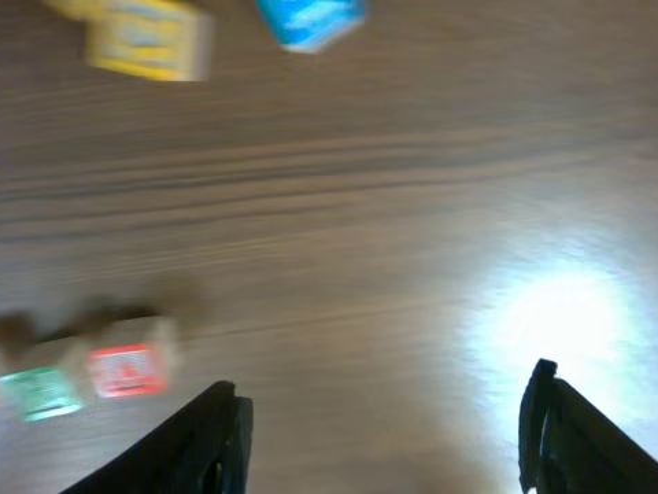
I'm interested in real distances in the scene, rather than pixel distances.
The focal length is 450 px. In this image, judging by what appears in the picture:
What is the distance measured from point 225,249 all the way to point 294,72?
100mm

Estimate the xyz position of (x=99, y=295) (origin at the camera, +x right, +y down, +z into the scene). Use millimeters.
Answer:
(-128, 27, 258)

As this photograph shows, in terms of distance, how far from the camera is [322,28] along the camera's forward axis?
0.611ft

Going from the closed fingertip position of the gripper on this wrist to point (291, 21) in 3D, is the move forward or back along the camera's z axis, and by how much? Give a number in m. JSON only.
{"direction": "forward", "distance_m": 0.090}

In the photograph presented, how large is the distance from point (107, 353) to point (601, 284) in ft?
0.924

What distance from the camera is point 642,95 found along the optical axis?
0.222 meters

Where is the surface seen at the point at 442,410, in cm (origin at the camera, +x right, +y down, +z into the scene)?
(7.4, 10.7, 28.5)

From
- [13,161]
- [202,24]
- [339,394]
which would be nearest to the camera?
[202,24]

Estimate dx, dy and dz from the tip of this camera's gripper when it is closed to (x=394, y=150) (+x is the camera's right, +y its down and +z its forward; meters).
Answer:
(0.028, -0.085, 0.137)

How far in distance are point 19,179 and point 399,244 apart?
20.1 cm

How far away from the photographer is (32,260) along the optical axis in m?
0.251

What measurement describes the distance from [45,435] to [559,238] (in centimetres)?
33.6

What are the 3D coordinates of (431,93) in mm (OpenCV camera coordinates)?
(52, -78, 223)

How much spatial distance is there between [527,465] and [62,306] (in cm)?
26.0

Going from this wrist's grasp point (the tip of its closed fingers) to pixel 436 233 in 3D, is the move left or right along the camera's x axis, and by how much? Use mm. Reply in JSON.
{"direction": "right", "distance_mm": 54}

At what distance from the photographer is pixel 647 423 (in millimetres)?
290

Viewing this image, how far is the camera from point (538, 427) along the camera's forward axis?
74 millimetres

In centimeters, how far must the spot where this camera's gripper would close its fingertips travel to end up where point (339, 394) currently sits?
19.5

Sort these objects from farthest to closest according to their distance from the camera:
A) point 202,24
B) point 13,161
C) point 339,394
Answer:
point 339,394 > point 13,161 > point 202,24

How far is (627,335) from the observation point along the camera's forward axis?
0.268 meters

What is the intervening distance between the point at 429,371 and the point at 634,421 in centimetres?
15.3

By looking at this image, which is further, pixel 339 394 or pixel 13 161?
pixel 339 394

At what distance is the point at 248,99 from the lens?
22.4 cm

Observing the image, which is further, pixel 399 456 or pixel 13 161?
pixel 399 456

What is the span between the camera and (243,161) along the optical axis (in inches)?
9.21

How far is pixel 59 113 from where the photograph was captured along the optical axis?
0.227m

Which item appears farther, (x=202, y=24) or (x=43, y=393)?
(x=43, y=393)
